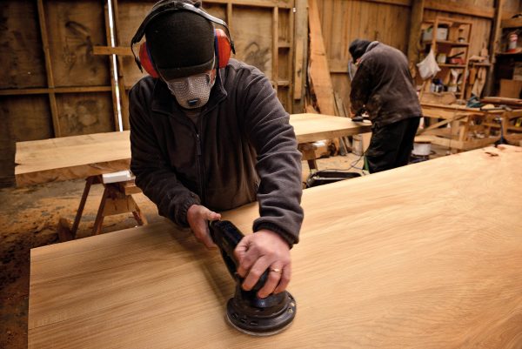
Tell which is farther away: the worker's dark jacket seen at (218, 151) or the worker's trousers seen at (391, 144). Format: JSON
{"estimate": "worker's trousers"}
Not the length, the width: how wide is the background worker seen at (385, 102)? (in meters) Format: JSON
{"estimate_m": 0.47}
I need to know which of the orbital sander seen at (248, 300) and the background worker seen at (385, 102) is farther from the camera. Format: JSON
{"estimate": "background worker"}
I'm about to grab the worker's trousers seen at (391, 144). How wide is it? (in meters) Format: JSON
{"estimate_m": 0.35}
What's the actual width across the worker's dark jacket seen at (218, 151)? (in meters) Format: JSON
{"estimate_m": 0.59}
